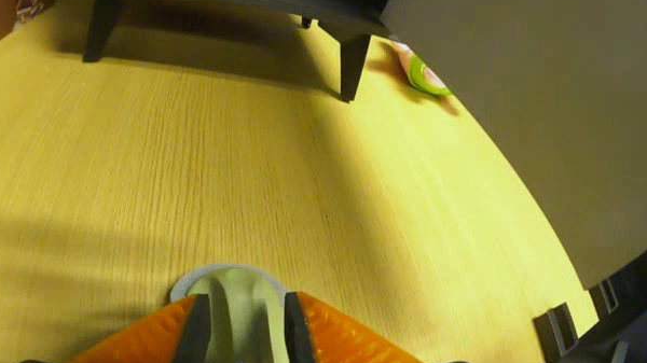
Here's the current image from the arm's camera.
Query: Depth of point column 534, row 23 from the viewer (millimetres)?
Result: Roughly 193 millimetres from the viewpoint.
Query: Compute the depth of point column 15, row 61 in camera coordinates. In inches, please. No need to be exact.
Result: 10 inches or so.
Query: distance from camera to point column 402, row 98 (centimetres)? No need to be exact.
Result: The depth is 51 centimetres.
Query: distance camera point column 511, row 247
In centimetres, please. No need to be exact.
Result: It's about 38 centimetres away.
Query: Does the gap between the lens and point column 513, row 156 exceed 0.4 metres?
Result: no
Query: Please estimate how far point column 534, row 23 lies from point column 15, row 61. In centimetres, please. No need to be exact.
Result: Looks like 51 centimetres.
